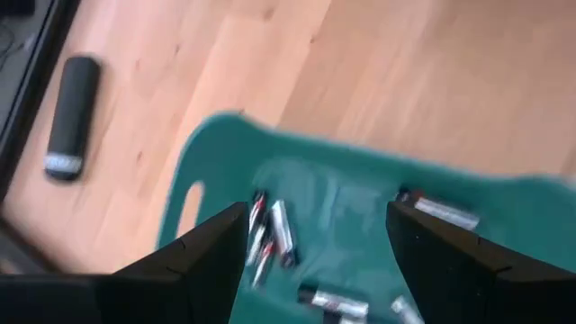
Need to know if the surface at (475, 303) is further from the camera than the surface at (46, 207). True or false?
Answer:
false
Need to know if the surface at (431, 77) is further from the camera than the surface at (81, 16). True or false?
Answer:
false
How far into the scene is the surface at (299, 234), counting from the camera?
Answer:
Somewhere near 22.8 cm.
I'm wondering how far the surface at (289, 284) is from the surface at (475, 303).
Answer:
The distance is about 18.0 cm.
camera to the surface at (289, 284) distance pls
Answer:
Its depth is about 22.6 cm.
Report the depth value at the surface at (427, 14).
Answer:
21.2 cm or so.
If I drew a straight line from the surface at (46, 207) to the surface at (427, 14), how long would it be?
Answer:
Roughly 43.0 cm in a straight line.
